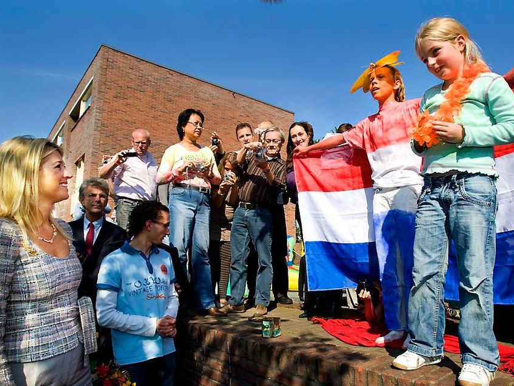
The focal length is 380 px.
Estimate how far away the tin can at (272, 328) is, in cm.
320.3
